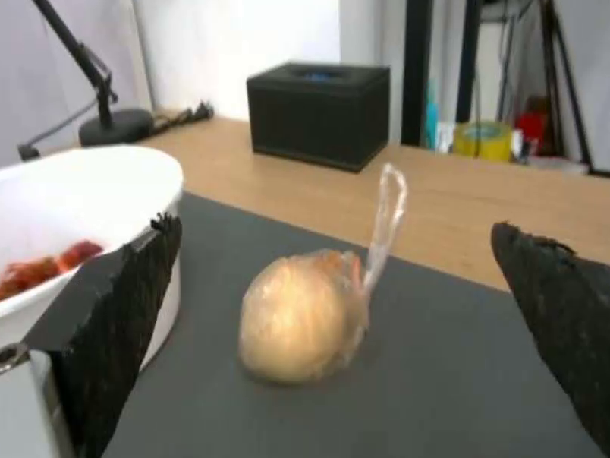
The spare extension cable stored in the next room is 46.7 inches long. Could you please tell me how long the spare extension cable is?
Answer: 46.7 inches
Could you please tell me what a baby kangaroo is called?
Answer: A baby kangaroo is called a joey.
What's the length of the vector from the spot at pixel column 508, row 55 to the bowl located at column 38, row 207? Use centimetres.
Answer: 161.3cm
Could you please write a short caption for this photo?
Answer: A robot gripper faces a round, plastic-wrapped item on a dark mat, with a white container to the left.
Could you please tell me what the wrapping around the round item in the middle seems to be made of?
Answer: It seems to be made of clear, thin plastic.
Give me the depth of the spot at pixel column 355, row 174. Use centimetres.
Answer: 53.3cm
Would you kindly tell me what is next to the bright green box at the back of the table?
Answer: The box is black, not green.
